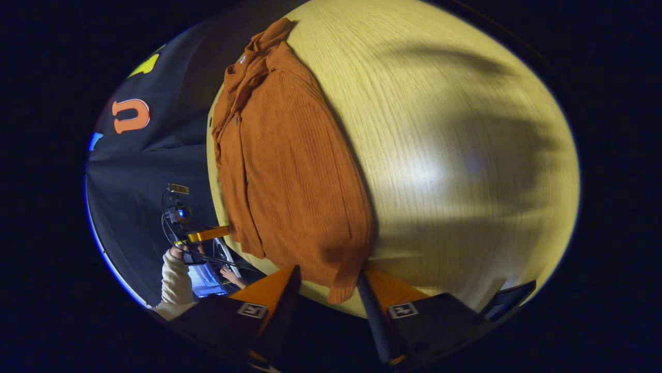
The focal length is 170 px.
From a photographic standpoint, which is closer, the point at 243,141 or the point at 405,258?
the point at 405,258

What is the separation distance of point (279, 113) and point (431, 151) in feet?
0.581

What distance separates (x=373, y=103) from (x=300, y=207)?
137mm

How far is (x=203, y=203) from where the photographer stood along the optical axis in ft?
3.258

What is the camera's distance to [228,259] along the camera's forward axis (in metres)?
0.758

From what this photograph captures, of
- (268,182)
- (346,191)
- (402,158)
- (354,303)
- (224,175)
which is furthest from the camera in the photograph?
(224,175)

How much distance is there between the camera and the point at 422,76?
0.080 m

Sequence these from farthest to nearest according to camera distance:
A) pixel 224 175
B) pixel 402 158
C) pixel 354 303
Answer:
pixel 224 175
pixel 354 303
pixel 402 158

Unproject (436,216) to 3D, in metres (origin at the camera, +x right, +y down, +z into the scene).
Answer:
(0.072, 0.020, 0.097)

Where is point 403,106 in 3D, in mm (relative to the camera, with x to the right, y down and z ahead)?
(51, -68, 98)

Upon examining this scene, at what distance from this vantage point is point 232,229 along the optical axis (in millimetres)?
422

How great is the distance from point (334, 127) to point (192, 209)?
4.419ft

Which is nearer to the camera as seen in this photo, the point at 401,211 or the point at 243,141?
the point at 401,211

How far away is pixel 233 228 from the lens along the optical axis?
0.415 m

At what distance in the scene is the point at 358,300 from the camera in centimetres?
15.8

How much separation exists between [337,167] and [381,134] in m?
0.047

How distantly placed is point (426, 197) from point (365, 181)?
5.0cm

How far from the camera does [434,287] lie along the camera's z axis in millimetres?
99

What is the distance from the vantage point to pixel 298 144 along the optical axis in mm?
163

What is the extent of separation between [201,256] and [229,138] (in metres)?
0.440

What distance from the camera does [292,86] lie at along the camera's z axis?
15.3 cm

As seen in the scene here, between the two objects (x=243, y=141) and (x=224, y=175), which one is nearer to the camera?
(x=243, y=141)

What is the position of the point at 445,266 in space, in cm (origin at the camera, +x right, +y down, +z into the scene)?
(8.7, 6.6, 9.4)
